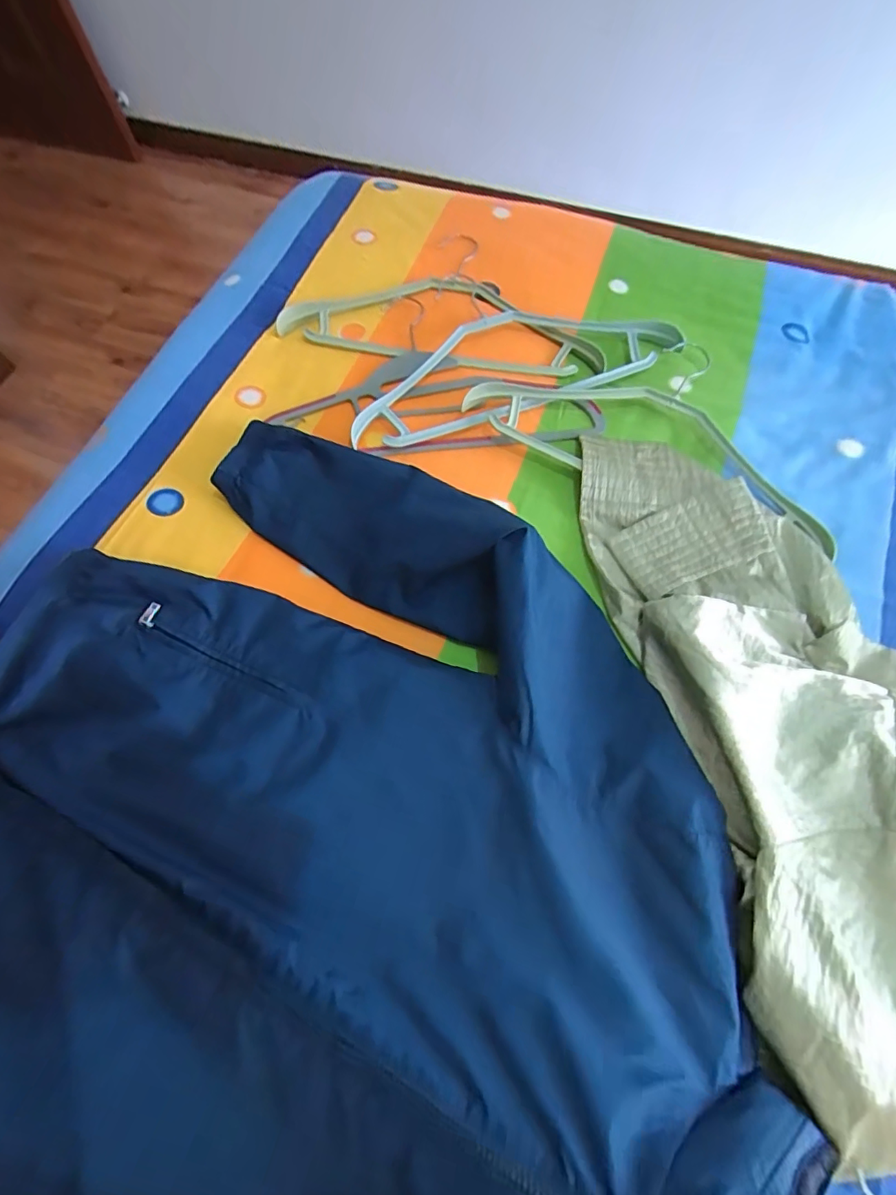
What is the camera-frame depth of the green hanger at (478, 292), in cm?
62.6
